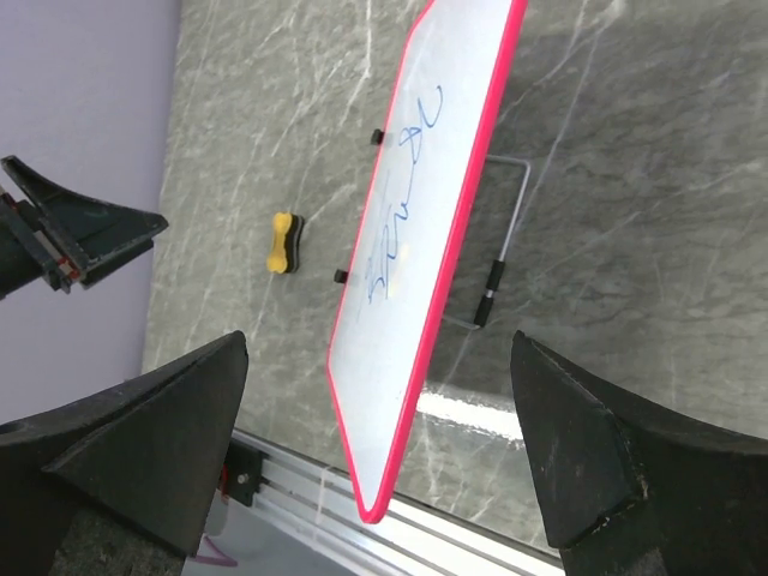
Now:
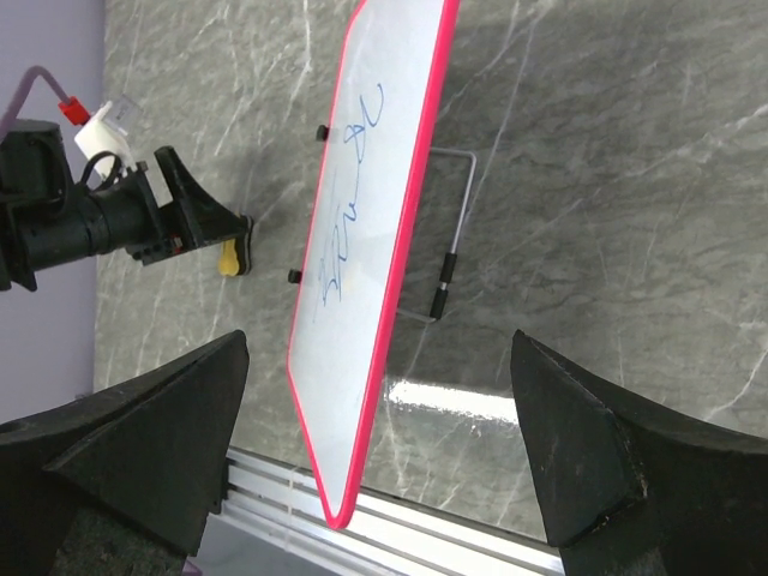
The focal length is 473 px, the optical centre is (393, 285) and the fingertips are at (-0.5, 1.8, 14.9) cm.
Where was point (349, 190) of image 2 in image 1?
[402, 190]
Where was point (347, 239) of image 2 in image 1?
[397, 238]
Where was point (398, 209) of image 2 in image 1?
[451, 210]
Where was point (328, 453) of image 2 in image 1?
[364, 451]
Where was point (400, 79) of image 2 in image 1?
[456, 86]
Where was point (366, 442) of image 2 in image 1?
[404, 442]
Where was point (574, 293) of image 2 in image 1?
[626, 308]
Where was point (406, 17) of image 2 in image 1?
[464, 27]
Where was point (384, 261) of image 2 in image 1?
[433, 261]
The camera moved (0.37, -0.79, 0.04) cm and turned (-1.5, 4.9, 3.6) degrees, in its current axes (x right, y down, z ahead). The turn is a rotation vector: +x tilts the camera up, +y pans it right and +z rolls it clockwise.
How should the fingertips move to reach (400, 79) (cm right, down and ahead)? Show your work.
Match in image 1: (456, 86)
Lens distortion: small
With the camera's turn undone = (456, 86) rotated by (1.5, -4.9, -3.6) degrees = (403, 70)
Shift in y = 70 − 79 = -9 px, too small to triangulate
Depth ≈ 25.4 cm
Right of the camera = (x − centre x) × depth / focal length = (400 − 393) × 25.4 / 473 = 0.4 cm
Down from the camera = (y − centre y) × depth / focal length = (79 − 285) × 25.4 / 473 = -11.1 cm
Offset = (right, down, depth) − fingertips = (0.4, -11.1, 25.4) − (-0.5, 1.8, 14.9) = (0.9, -12.9, 10.5) cm
Between the fingers? no
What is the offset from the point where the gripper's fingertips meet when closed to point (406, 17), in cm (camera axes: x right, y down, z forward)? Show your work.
Match in image 1: (464, 27)
Lens distortion: small
With the camera's turn undone = (464, 27) rotated by (1.5, -4.9, -3.6) degrees = (407, 10)
Shift in y = 10 − 17 = -7 px, too small to triangulate
Depth ≈ 26.1 cm
Right of the camera ≈ 0.7 cm
Down from the camera ≈ -15.0 cm
Offset = (right, down, depth) − fingertips = (0.7, -15.0, 26.1) − (-0.5, 1.8, 14.9) = (1.2, -16.8, 11.2) cm
Between the fingers? no
